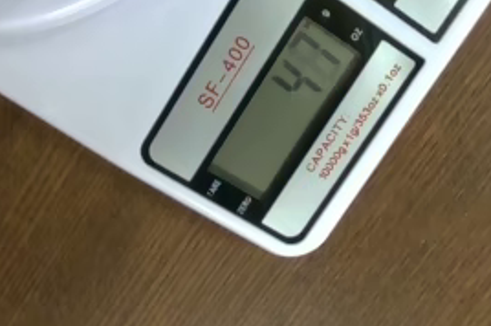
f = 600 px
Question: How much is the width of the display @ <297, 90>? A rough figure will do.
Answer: Just about 18 millimetres.

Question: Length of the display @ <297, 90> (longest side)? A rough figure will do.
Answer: I'd guess 51 millimetres.

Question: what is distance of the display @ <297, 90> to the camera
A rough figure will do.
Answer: It's 171 millimetres away.

